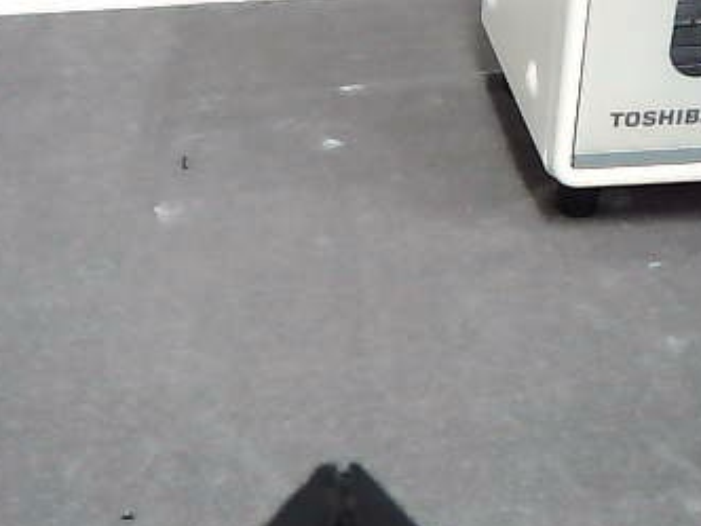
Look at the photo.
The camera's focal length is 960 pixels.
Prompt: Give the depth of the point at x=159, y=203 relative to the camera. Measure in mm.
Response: It's about 451mm away.

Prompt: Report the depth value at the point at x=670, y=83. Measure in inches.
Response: About 14.9in.

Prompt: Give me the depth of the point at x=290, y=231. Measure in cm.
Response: I'd estimate 42.5cm.

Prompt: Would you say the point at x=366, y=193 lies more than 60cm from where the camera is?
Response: No

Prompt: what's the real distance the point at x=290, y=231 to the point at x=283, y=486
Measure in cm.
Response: The distance is about 15.8cm.

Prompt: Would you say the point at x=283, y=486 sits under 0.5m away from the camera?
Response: Yes

